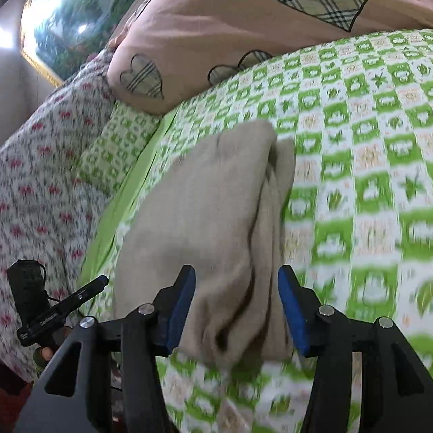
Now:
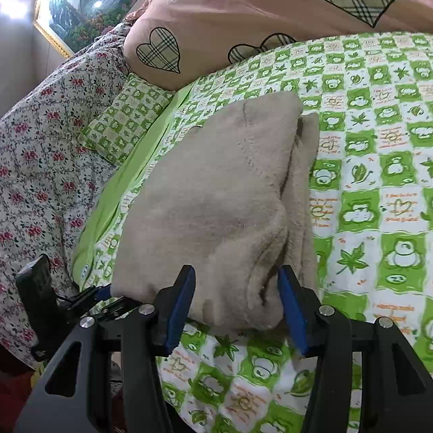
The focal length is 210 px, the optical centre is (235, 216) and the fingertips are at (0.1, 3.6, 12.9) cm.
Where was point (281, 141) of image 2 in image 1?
[250, 178]
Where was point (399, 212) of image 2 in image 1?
[372, 243]
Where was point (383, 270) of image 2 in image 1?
[352, 306]
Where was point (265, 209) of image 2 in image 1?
[234, 253]
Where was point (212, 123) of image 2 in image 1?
[192, 156]
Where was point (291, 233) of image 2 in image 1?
[258, 278]
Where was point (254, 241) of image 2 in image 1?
[224, 288]
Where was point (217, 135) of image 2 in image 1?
[196, 168]
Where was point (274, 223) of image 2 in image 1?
[240, 271]
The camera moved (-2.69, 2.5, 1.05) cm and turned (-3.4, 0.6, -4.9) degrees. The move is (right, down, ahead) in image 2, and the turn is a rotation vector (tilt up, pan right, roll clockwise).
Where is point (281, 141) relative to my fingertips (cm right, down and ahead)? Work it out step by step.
Same point in image 1: (250, 178)
Lens distortion: too large to triangulate
Depth ≈ 18.3 cm
Right of the camera ≈ 4.2 cm
Down from the camera ≈ -7.0 cm
Offset = (right, down, depth) - fingertips = (4.2, -7.0, 18.3) - (0.1, 3.6, 12.9) = (4.1, -10.6, 5.4) cm
Is that point where the fingertips would close? no
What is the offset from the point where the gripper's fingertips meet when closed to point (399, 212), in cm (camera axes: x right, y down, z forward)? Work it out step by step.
Same point in image 1: (372, 243)
Lens distortion: too large to triangulate
Depth ≈ 13.0 cm
Right of the camera ≈ 13.1 cm
Down from the camera ≈ -0.3 cm
Offset = (right, down, depth) - fingertips = (13.1, -0.3, 13.0) - (0.1, 3.6, 12.9) = (13.0, -3.9, 0.1) cm
Is that point where the fingertips would close? no
